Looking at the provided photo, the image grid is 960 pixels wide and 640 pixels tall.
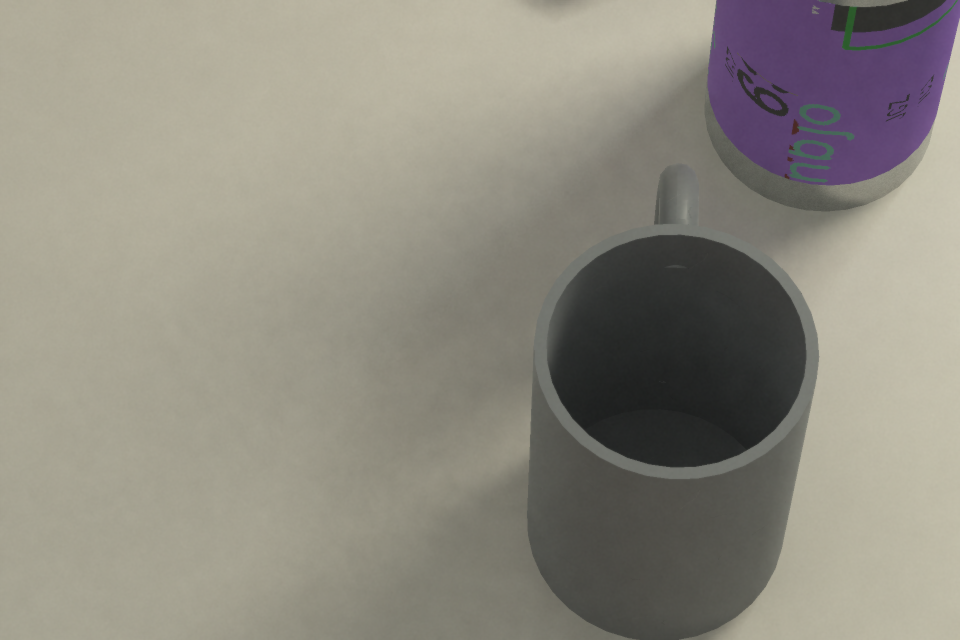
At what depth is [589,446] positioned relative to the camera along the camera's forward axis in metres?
0.82

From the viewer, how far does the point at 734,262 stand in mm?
850

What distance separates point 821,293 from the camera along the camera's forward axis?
0.95 metres

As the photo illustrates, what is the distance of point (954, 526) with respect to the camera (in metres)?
0.92

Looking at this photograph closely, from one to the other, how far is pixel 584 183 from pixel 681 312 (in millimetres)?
97

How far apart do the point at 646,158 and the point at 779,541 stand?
13.1cm

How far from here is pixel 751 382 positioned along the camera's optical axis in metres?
0.90

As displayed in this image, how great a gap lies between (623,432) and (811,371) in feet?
0.36

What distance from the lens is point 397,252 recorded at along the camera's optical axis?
960 mm

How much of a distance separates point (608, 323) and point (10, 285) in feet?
0.58

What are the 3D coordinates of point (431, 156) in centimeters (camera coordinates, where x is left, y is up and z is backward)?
(1.4, 4.6, -97.4)

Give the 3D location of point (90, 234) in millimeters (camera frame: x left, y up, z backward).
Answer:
(107, 24, -962)

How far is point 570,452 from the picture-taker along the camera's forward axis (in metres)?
0.83

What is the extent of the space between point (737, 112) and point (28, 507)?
0.715 ft

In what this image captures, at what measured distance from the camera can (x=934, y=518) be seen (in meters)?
0.92

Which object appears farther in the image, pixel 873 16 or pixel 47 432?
pixel 47 432

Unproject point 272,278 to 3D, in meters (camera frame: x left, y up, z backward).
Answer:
(0.057, 0.011, -0.956)

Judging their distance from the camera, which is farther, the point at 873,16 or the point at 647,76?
the point at 647,76

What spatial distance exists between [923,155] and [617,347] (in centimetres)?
12.8

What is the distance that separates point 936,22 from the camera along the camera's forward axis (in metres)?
0.89

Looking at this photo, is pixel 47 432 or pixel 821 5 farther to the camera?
pixel 47 432
